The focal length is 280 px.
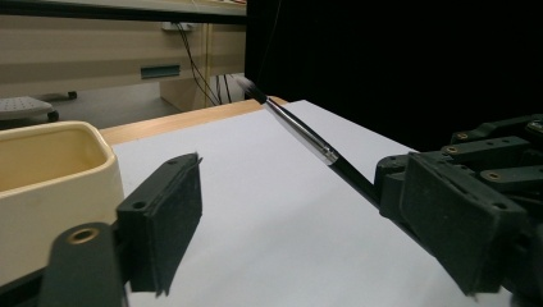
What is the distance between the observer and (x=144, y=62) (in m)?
1.41

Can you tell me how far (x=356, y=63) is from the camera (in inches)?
53.40

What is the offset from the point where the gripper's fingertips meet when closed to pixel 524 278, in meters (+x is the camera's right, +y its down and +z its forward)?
(0.037, 0.017, -0.060)

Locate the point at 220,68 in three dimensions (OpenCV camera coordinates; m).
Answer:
(-0.316, -0.536, 1.755)

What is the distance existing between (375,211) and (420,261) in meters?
0.08

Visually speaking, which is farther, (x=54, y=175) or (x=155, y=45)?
(x=155, y=45)

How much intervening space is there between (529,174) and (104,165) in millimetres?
229

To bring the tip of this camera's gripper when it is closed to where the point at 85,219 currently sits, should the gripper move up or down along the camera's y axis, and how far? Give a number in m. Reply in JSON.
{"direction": "down", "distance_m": 0.037}

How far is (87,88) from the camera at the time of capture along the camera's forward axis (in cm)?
129.5

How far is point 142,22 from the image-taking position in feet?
4.31

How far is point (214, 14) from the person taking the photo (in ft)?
3.96

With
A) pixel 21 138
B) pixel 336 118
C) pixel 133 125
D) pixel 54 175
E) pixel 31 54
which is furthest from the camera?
pixel 31 54

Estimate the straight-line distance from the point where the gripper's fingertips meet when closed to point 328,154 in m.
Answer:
0.01

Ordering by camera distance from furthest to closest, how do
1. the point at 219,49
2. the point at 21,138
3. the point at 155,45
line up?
the point at 219,49 → the point at 155,45 → the point at 21,138

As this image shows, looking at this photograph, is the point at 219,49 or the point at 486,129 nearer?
the point at 486,129

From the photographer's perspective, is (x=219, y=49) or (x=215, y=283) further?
(x=219, y=49)

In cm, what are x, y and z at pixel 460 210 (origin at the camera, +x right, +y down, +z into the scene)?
(4.2, 1.3, 6.1)

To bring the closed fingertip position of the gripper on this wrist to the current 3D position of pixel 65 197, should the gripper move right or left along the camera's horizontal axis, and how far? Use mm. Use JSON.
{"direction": "left", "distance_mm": 135}

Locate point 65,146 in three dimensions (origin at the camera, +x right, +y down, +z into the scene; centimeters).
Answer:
(-16.6, -0.5, 22.2)

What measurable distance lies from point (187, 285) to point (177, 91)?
1898 mm

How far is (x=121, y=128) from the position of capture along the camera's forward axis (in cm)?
47.7

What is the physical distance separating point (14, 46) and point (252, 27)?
1.00 meters

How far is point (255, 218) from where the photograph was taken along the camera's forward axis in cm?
31.1

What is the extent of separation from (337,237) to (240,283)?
12.0cm

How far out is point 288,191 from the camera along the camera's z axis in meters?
0.36

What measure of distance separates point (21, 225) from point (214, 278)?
0.14 meters

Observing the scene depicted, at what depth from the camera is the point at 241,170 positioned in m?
0.39
